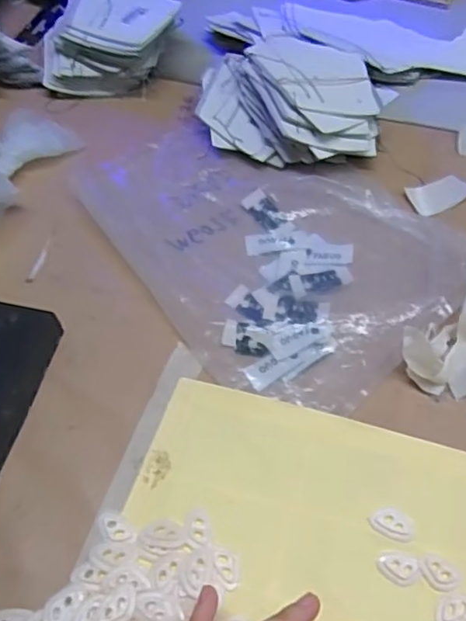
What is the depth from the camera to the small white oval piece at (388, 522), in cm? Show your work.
Edges: (370, 515), (413, 536)
Actual span parallel to the image plane ≈ 2.7 cm
Apparent span = √((413 − 370)² + (536 − 515)²) = 48 px
Focal length ≈ 590 px
Distance from the camera = focal length × actual span ÷ apparent span = 590 × 2.7 ÷ 48 = 33.2 cm
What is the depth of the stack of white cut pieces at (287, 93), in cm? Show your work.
Edges: (195, 109), (380, 109)
Actual span parallel to the image plane ≈ 16.3 cm
Apparent span = 380 − 195 = 185 px
Distance from the camera = focal length × actual span ÷ apparent span = 590 × 16.3 ÷ 185 = 52.0 cm
